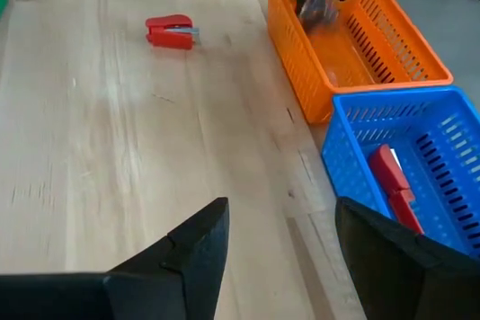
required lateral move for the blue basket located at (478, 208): right
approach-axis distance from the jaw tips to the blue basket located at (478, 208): 88 millimeters
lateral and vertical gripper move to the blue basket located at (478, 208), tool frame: right by 149 millimeters; down by 52 millimeters
